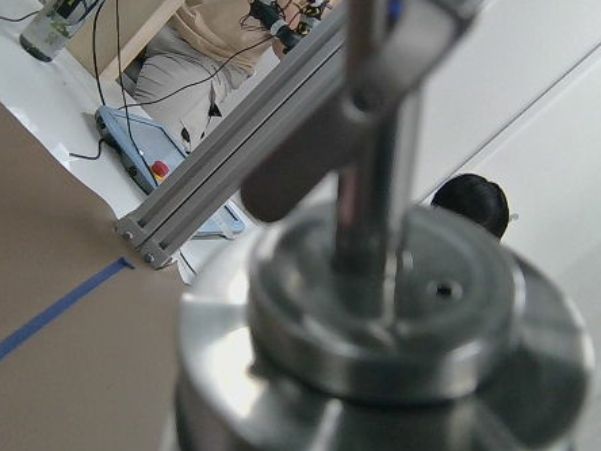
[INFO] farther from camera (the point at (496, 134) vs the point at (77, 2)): point at (496, 134)
